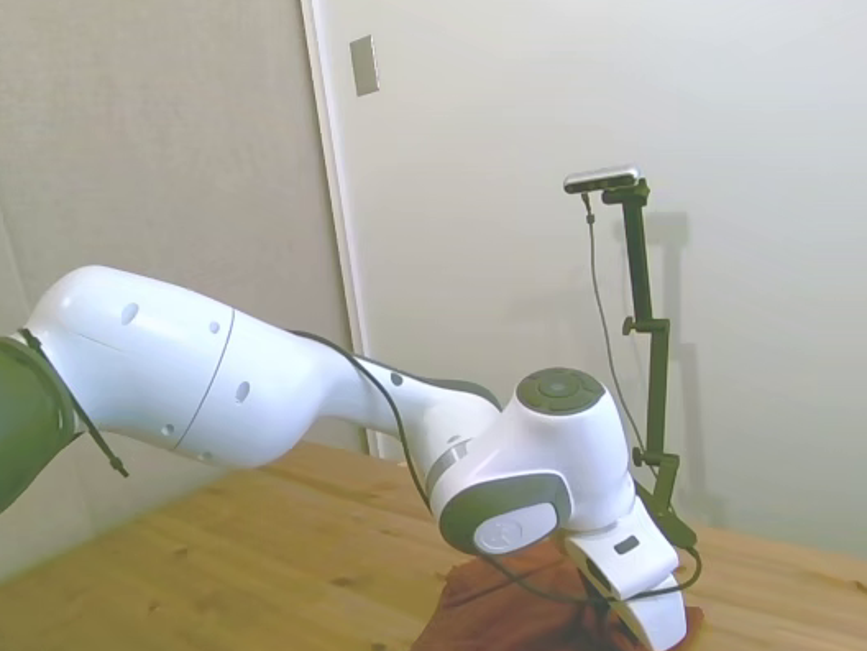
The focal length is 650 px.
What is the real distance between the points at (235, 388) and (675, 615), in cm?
41.6
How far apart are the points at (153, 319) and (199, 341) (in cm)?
3.0
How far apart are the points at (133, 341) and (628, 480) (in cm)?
41.2
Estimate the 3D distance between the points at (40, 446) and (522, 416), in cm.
33.6
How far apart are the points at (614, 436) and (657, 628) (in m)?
0.17
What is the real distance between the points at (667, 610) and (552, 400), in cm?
21.2
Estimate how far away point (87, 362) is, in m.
0.39
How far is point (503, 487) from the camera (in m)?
0.51
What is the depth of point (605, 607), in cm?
72.1
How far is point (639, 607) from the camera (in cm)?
54.9
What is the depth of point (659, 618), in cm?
55.2
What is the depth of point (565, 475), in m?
0.53
